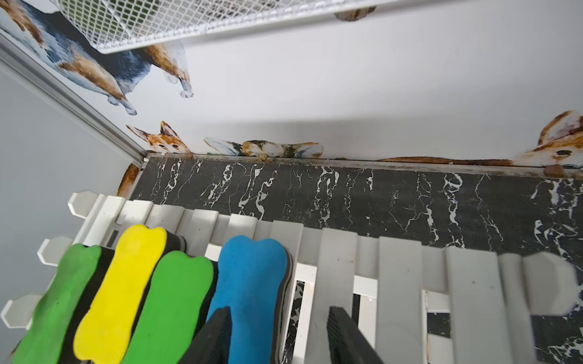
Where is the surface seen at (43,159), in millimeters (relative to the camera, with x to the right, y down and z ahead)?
(-556, -47, 471)

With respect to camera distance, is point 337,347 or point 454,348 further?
point 454,348

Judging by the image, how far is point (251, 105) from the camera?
426 millimetres

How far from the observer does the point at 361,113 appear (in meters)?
0.391

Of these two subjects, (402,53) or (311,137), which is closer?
(402,53)

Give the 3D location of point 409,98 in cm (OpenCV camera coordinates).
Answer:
(17.5, -11.5, 34.9)

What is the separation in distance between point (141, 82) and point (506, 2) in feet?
1.775

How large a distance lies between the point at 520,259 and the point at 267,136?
0.436 meters

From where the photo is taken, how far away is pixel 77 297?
0.125 metres

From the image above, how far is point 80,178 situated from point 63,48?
29.5cm

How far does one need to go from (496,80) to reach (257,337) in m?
0.393

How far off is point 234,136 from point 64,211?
453 mm

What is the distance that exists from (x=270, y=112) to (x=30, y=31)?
1.432ft

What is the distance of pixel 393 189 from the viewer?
425 millimetres

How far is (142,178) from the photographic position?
0.604 meters

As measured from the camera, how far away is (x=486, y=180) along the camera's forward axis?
397 mm

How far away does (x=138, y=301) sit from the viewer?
4.58 inches

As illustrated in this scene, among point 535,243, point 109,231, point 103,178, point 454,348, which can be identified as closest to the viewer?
point 454,348

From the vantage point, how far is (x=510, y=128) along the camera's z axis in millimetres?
358

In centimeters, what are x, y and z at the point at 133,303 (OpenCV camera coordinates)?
(-8.7, 6.3, 11.6)

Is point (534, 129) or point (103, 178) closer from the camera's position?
point (534, 129)

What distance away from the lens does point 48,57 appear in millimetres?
418

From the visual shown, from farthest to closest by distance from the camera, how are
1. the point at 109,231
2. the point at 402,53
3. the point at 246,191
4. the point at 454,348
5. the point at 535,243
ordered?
1. the point at 246,191
2. the point at 535,243
3. the point at 402,53
4. the point at 109,231
5. the point at 454,348
